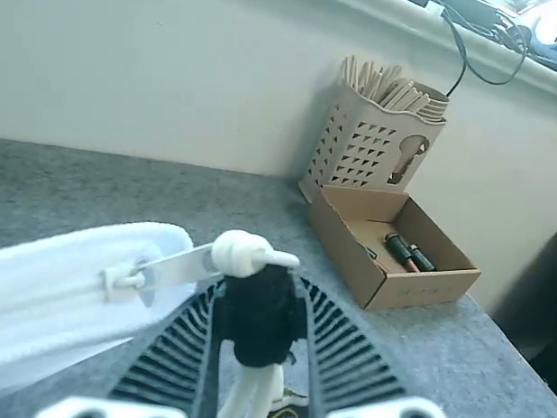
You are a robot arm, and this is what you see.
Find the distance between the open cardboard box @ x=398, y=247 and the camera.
It's roughly 52.6 centimetres from the lens.
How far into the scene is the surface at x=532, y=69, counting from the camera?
60.0 centimetres.
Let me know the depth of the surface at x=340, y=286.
Somewhere near 43.3 centimetres.
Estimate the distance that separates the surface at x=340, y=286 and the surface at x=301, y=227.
9.8 centimetres
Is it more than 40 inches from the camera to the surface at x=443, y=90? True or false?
false
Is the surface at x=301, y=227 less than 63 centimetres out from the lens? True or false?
true
